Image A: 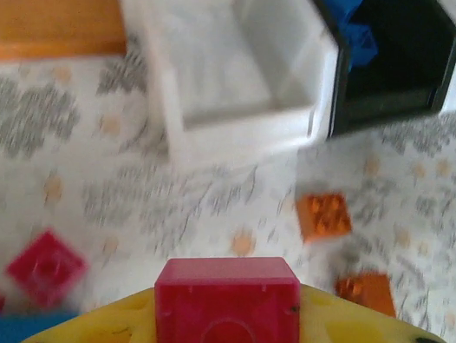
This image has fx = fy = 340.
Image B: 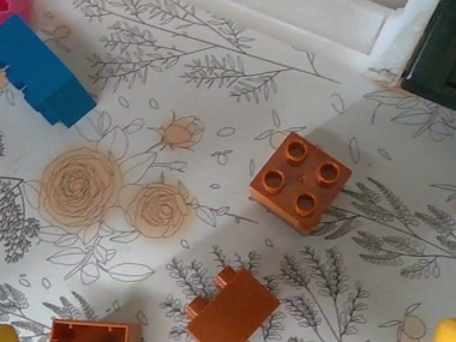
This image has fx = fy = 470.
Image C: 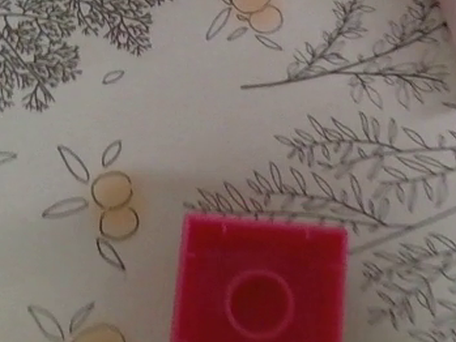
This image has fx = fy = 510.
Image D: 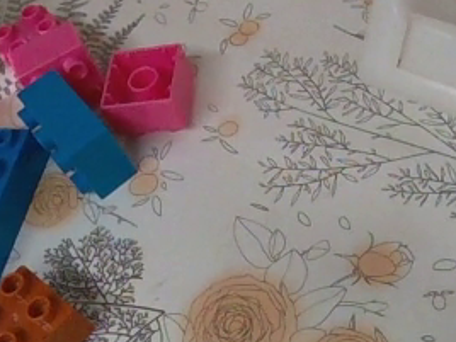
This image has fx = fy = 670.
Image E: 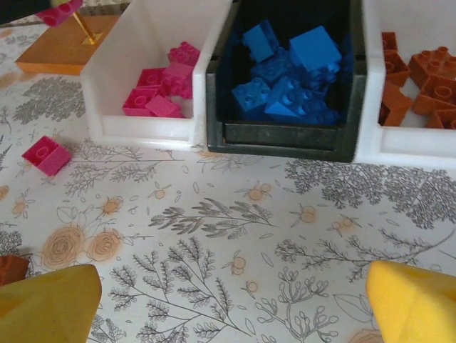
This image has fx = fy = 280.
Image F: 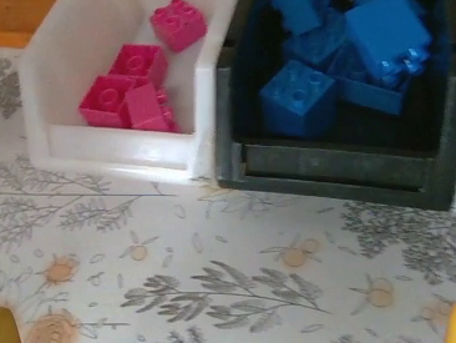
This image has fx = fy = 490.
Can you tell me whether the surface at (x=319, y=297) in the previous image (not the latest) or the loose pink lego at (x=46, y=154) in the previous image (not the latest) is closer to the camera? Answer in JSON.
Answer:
{"result": "surface at (x=319, y=297) in the previous image (not the latest)"}
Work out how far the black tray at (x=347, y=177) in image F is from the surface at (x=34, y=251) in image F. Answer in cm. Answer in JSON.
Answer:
{"result_cm": 19.3}
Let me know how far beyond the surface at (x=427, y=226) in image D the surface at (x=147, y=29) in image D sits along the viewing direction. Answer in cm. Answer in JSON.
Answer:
{"result_cm": 10.1}
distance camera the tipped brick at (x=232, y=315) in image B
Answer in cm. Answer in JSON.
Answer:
{"result_cm": 17.2}
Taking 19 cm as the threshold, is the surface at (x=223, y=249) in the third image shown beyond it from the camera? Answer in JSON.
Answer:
{"result": false}
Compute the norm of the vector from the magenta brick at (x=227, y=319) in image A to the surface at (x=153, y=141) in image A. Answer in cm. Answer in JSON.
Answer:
{"result_cm": 20.3}
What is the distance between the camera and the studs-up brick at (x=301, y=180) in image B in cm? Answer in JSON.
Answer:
{"result_cm": 19.6}
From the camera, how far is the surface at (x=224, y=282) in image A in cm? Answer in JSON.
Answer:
{"result_cm": 7.0}
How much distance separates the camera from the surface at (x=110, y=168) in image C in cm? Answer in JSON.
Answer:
{"result_cm": 12.4}
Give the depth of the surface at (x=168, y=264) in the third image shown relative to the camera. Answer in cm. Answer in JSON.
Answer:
{"result_cm": 11.8}
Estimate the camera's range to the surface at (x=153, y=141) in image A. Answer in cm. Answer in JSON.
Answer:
{"result_cm": 25.7}
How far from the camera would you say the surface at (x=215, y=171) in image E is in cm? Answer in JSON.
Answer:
{"result_cm": 26.5}
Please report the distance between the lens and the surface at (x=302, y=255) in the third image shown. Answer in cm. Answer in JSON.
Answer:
{"result_cm": 10.1}
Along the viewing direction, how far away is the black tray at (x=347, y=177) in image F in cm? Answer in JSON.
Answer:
{"result_cm": 24.8}
